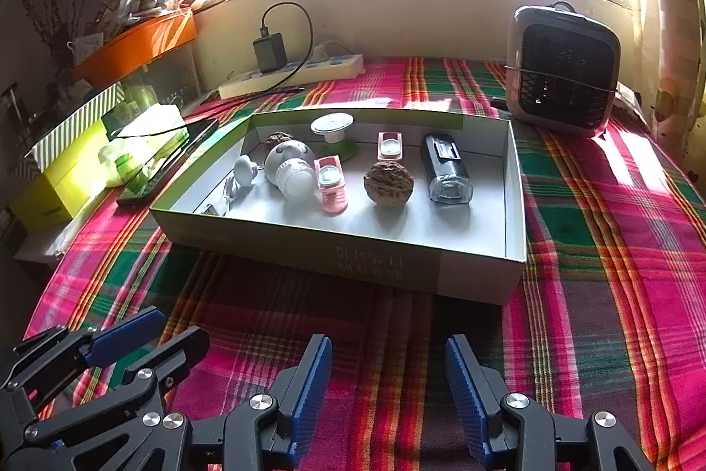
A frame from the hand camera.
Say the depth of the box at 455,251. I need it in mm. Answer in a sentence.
It's about 126 mm away.
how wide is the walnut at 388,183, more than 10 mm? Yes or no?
yes
